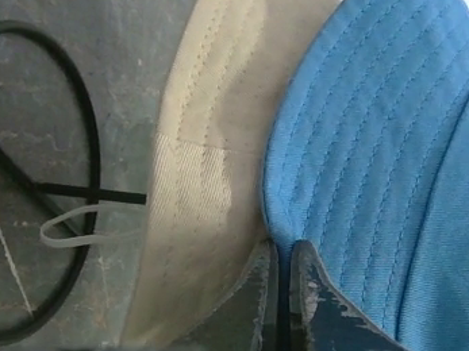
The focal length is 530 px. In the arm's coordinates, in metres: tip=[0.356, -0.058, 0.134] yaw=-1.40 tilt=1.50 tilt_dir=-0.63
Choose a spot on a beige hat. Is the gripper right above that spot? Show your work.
Beige hat: pixel (262, 10)
Going straight down, the gripper lands at: (223, 248)
Gap right in the image ≈ 0.031 m
Gap up in the image ≈ 0.073 m
Image right, in the arm's axes = (cos(yaw), sin(yaw)) = (cos(-1.40), sin(-1.40)) = (0.170, -0.985)
Image up, in the arm's axes = (-sin(yaw), cos(yaw)) = (0.985, 0.170)
Move = gap right × image right + gap up × image up = 0.031 × (0.170, -0.985) + 0.073 × (0.985, 0.170) = (0.077, -0.018) m
Goal = tip + move = (0.356, -0.058) + (0.077, -0.018) = (0.433, -0.076) m
Distance to move = √(0.077² + (-0.018)²) = 0.079 m
Lined up (within 0.02 m)? 0.079 ≥ 0.02, so no
